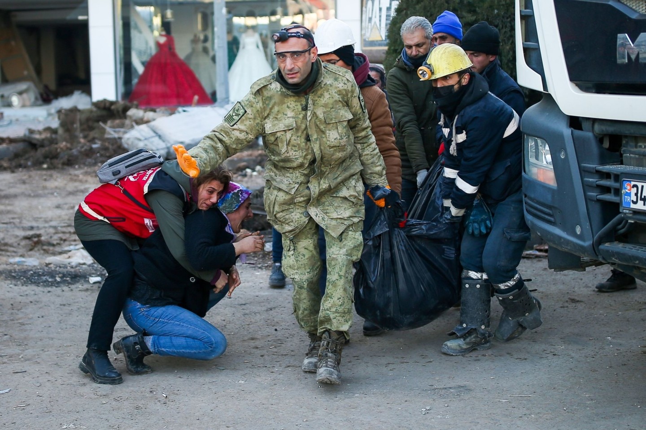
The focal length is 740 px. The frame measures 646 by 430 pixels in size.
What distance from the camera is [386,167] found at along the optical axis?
4.37 m

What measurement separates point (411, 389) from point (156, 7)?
13.0 meters

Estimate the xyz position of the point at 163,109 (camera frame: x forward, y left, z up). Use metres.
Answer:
(13.84, 2.98, 1.98)

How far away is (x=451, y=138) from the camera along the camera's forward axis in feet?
13.2

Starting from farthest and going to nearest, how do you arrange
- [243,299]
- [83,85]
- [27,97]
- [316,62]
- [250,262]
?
[83,85], [27,97], [250,262], [243,299], [316,62]

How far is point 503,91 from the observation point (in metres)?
4.28

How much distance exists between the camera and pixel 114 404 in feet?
11.5

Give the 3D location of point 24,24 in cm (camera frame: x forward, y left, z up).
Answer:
(2044, 828, 528)

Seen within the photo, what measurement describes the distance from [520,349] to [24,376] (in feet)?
8.83

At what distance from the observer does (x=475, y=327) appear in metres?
4.07

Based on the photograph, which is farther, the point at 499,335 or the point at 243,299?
the point at 243,299

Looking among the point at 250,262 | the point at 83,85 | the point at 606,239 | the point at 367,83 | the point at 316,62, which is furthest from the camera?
the point at 83,85

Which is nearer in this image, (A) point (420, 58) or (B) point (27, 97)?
(A) point (420, 58)

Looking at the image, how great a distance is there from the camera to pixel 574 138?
316 centimetres

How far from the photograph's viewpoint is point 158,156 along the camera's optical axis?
159 inches

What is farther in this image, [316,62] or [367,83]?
[367,83]

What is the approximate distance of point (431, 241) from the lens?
412 cm

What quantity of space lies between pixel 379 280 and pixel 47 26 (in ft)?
67.5

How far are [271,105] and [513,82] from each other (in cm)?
154

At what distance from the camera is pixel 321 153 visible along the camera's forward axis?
377cm

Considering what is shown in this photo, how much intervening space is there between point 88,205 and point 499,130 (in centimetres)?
220

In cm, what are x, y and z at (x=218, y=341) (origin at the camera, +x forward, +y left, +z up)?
(383, 54, -66)

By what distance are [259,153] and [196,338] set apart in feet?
24.6
